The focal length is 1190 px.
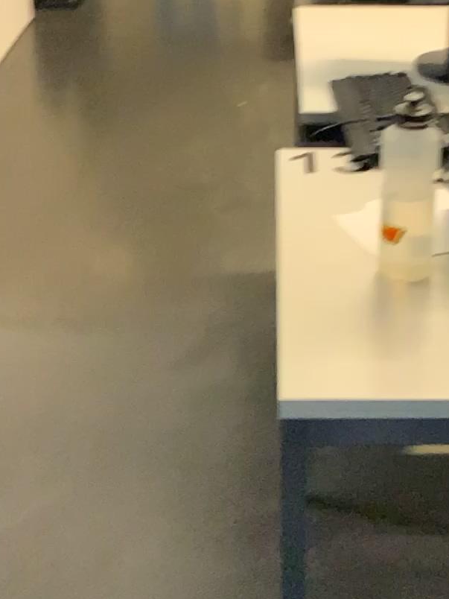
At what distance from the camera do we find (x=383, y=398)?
4.41 ft

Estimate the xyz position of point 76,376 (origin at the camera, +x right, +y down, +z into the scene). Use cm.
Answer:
(-34, 18, 281)

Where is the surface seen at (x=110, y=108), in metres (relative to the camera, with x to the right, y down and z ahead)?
(-0.43, -0.72, 4.48)

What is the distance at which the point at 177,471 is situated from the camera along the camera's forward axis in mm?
2472

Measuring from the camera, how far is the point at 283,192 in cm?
186

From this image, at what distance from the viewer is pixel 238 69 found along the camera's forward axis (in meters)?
4.90

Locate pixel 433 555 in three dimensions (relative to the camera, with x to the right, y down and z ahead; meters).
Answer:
(0.39, 0.47, 2.20)

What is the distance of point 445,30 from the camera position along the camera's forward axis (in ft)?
7.78

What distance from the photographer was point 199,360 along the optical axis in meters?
2.86

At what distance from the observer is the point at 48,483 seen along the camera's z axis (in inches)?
96.7

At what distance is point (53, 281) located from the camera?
3240 mm

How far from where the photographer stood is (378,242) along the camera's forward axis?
1666mm
